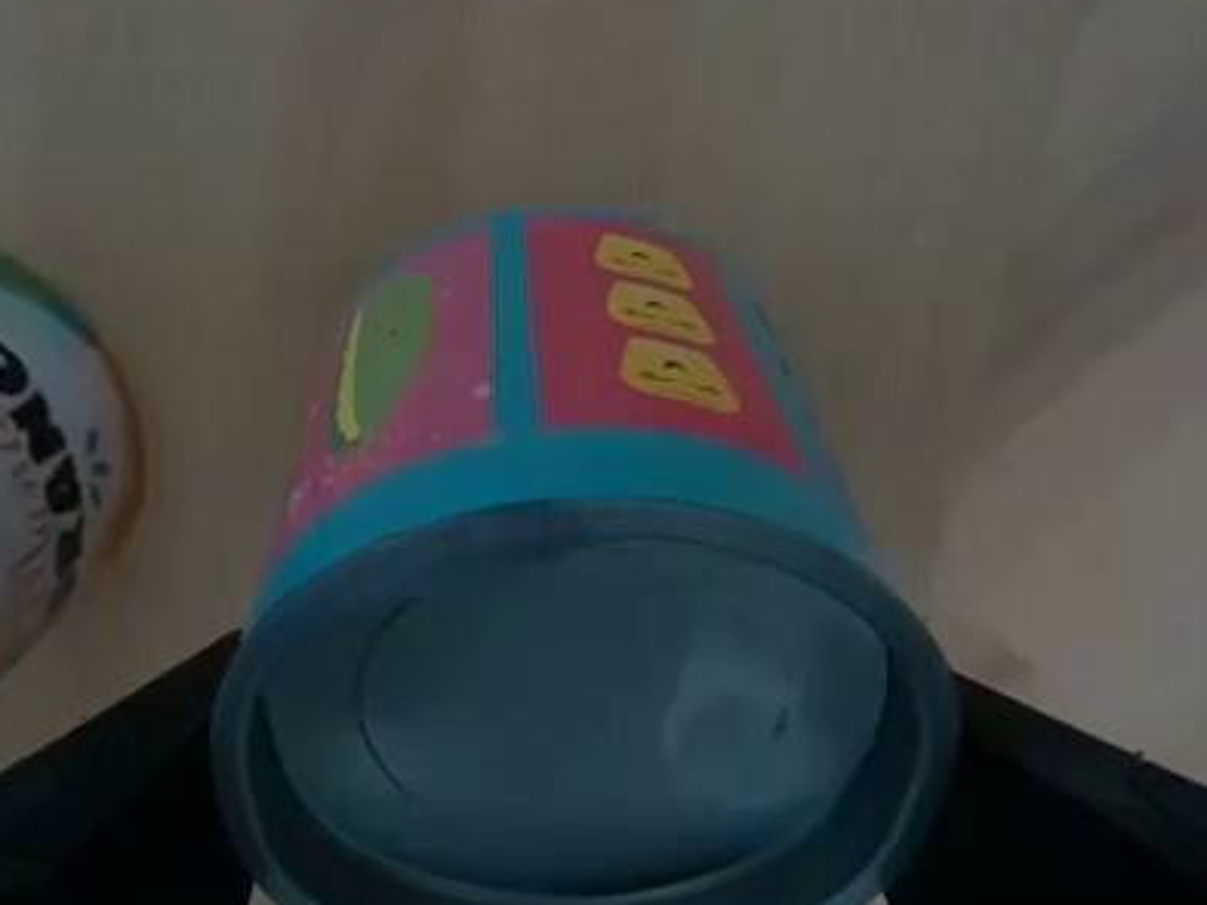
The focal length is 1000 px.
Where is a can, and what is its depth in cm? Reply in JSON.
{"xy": [586, 721], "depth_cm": 9.6}
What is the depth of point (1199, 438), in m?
0.178
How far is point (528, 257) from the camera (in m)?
0.100
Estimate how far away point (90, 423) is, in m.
0.134
